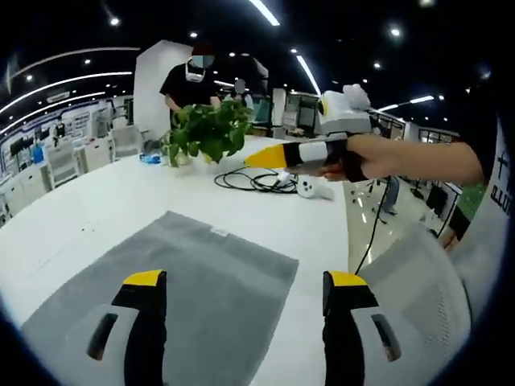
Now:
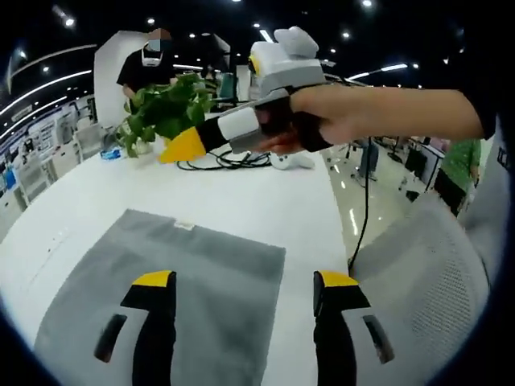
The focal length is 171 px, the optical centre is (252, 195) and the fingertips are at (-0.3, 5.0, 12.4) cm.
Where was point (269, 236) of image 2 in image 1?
[287, 250]
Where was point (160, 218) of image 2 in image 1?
[199, 223]
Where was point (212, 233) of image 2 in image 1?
[242, 241]
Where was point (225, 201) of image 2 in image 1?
[256, 218]
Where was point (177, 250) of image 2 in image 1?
[211, 250]
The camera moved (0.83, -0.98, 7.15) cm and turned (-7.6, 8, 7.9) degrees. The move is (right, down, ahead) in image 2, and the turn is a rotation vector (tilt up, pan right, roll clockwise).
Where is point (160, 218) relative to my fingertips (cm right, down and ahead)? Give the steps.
In image 1: (199, 223)
Lens distortion: too large to triangulate
Depth ≈ 29.9 cm
Right of the camera ≈ -18.0 cm
Down from the camera ≈ 4.4 cm
Offset = (right, down, depth) - fingertips = (-18.0, 4.4, 29.9) - (-0.3, 5.0, 12.4) = (-17.7, -0.6, 17.5) cm
Would closing now pinch that exact spot? no
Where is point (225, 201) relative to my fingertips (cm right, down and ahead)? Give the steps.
In image 1: (256, 218)
Lens distortion: small
Corrected for the turn = (256, 218) rotated by (7.6, -8, -7.9) degrees = (234, 196)
Disparity in x = 234 - 225 = 9 px, too small to triangulate
Depth ≈ 35.6 cm
Right of the camera = (x - centre x) · depth / focal length = (225 - 252) · 35.6 / 171 = -5.6 cm
Down from the camera = (y - centre y) · depth / focal length = (201 - 195) · 35.6 / 171 = 1.2 cm
Offset = (right, down, depth) - fingertips = (-5.6, 1.2, 35.6) - (-0.3, 5.0, 12.4) = (-5.3, -3.8, 23.2) cm
Would closing now pinch that exact spot? no
